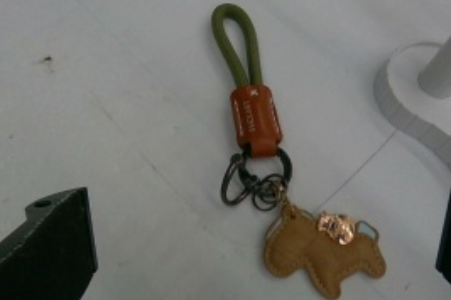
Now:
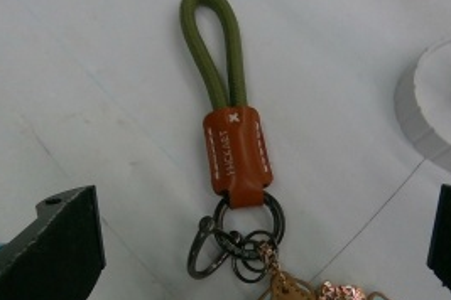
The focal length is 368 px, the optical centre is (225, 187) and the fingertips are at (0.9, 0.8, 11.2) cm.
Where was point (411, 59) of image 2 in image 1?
[385, 59]
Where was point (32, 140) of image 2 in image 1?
[98, 109]
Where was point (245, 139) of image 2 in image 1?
[262, 108]
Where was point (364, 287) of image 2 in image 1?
[352, 217]
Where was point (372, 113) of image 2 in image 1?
[357, 96]
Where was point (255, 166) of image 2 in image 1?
[270, 128]
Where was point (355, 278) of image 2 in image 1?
[346, 212]
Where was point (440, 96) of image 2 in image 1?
[406, 82]
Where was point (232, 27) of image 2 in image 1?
[251, 32]
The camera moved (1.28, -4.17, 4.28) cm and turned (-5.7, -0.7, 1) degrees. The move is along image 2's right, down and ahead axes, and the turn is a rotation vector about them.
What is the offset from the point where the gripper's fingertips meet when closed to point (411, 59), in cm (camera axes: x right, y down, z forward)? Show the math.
In image 1: (385, 59)
Lens distortion: small
With the camera's turn undone = (385, 59) rotated by (5.7, 0.7, -1) degrees = (394, 12)
Shift in y = 12 - 59 = -47 px
Pixels from centre = 12 - 187 = -175 px
Depth = (focal length × move down - pixels from centre × move ahead) / shift = (368 × (-4.17) - (-175) × 4.28) / (-47) = (-1534.56 - (-749)) / (-47) = -785.56 / (-47) = 16.7 cm
Right of the camera = (x - centre x) × depth / focal length = (411 - 225) × 16.7 / 368 = 8.4 cm
Down from the camera = (y - centre y) × depth / focal length = (59 - 187) × 16.7 / 368 = -5.8 cm
Offset = (right, down, depth) - fingertips = (8.4, -5.8, 16.7) - (0.9, 0.8, 11.2) = (7.5, -6.6, 5.5) cm
Would closing now pinch that exact spot? no
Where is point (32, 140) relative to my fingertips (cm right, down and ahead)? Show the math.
In image 1: (98, 109)
Lens distortion: small
With the camera's turn undone = (98, 109) rotated by (5.7, 0.7, -1) degrees = (98, 72)
Shift in y = 72 - 140 = -68 px
Pixels from centre = 72 - 187 = -115 px
Depth = (focal length × move down - pixels from centre × move ahead) / shift = (368 × (-4.17) - (-115) × 4.28) / (-68) = (-1534.56 - (-492.2)) / (-68) = -1042.36 / (-68) = 15.3 cm
Right of the camera = (x - centre x) × depth / focal length = (32 - 225) × 15.3 / 368 = -8.0 cm
Down from the camera = (y - centre y) × depth / focal length = (140 - 187) × 15.3 / 368 = -2.0 cm
Offset = (right, down, depth) - fingertips = (-8.0, -2.0, 15.3) - (0.9, 0.8, 11.2) = (-8.9, -2.8, 4.1) cm
Would closing now pinch that exact spot? no
